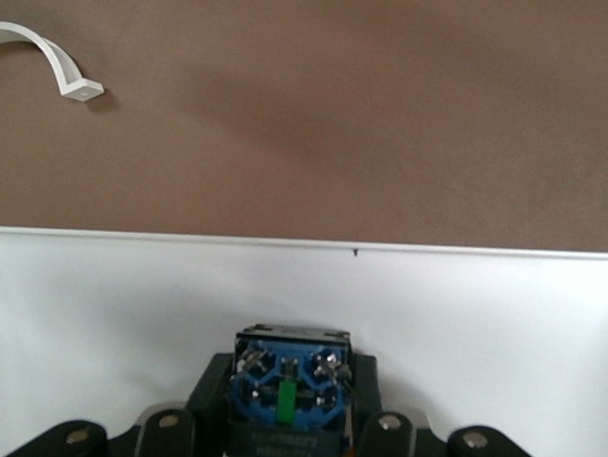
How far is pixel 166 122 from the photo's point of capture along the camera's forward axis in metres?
0.41

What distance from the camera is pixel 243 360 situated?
147mm

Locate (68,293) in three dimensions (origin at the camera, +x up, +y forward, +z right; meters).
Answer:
(-0.024, 0.186, -0.087)

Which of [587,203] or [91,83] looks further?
[91,83]

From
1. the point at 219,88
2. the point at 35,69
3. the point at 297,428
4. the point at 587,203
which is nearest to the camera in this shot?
the point at 297,428

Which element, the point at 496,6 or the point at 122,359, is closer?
the point at 122,359

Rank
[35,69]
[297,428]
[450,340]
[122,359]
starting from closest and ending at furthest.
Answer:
[297,428] → [450,340] → [122,359] → [35,69]

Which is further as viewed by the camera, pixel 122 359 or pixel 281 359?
pixel 122 359

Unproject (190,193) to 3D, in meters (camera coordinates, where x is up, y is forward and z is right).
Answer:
(0.030, 0.408, -0.093)

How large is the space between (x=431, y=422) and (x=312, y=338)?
6.1 centimetres

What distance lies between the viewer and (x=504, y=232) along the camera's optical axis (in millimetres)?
358

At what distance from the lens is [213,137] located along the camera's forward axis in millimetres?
406

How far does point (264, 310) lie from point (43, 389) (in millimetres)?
94

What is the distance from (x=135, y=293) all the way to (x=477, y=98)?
0.967 feet

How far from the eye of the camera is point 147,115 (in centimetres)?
41.9

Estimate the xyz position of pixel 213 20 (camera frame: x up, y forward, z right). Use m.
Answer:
(0.177, 0.410, -0.077)

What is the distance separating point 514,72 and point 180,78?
27.2 centimetres

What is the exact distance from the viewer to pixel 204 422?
12.6cm

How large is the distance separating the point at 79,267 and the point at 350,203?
0.23 m

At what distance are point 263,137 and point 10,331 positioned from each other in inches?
9.73

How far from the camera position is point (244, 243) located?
0.570ft

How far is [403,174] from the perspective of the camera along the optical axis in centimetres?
37.4

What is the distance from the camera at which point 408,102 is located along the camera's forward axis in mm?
375
